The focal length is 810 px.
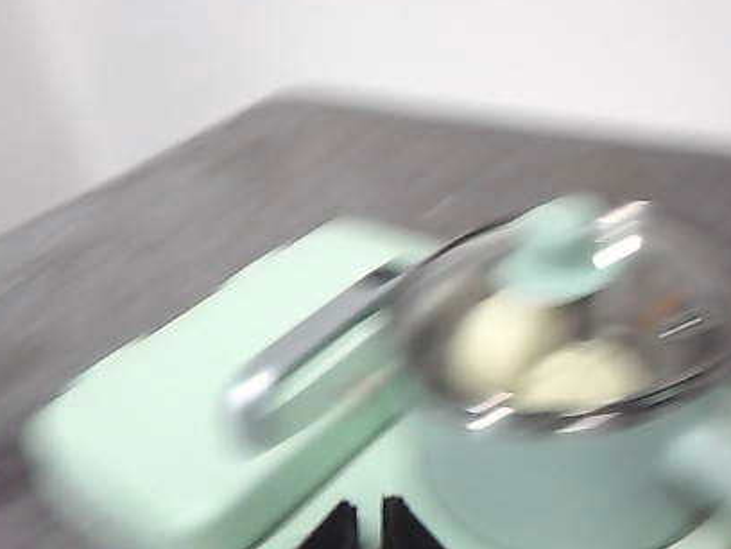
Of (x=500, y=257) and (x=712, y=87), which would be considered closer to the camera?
(x=500, y=257)

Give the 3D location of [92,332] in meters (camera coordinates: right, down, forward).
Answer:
(-0.236, 0.051, 0.698)

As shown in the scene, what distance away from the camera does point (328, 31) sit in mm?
1045

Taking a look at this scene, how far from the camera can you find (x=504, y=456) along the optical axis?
12.73 inches

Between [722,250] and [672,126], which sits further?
[672,126]

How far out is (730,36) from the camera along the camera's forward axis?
2.390ft

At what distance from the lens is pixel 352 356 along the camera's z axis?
440 mm

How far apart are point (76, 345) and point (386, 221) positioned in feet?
0.988

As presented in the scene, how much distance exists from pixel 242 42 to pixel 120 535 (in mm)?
874

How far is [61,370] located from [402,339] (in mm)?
390

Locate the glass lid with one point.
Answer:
(567, 309)

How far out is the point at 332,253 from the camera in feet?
1.832

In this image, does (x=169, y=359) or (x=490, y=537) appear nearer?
(x=490, y=537)

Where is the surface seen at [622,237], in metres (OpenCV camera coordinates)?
(0.126, -0.018, 0.400)

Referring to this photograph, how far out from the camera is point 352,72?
105.2 cm

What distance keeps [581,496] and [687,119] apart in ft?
1.855

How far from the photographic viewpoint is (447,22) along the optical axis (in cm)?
92.2

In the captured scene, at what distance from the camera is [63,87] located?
1564 mm
